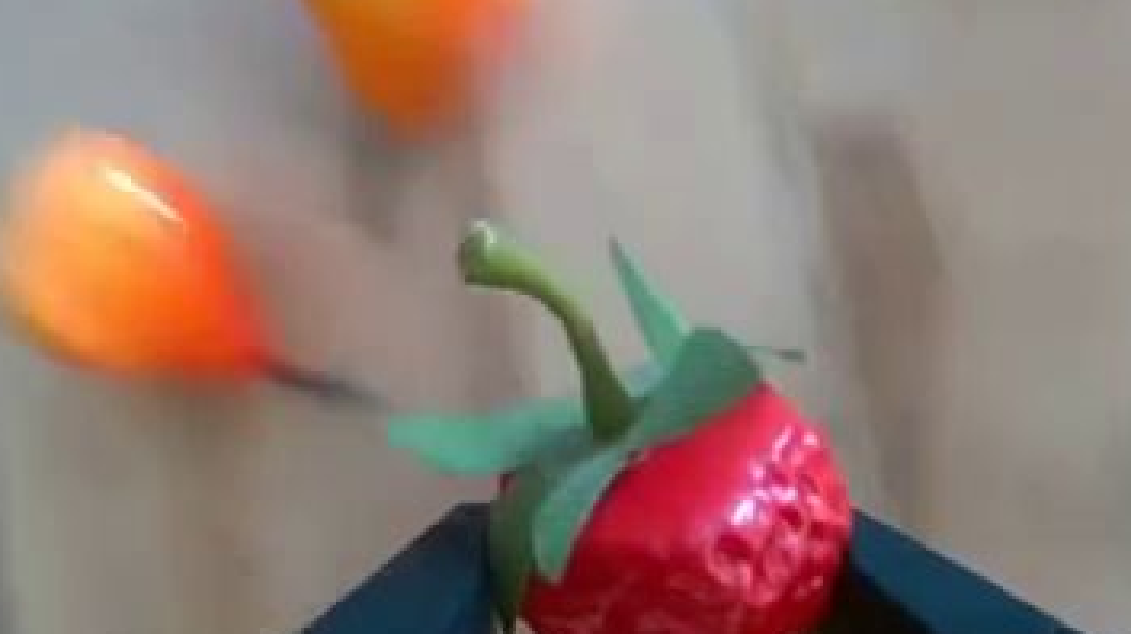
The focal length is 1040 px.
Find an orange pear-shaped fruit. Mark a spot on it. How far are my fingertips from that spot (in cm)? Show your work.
Where the fingertips would meet: at (662, 535), depth ≈ 10.9 cm
Orange pear-shaped fruit: at (126, 289), depth ≈ 13.1 cm
Ahead = object depth - fingertip depth = 13.1 - 10.9 = 2.2 cm
Right of the fingertips ≈ -6.6 cm
Down from the fingertips ≈ -2.7 cm
Distance = √(ahead² + right² + down²) = √(2.2² + (-6.6)² + (-2.7)²) = 7.5 cm
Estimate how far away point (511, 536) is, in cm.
9.1
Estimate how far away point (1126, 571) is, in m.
0.131
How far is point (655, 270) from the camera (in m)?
0.143
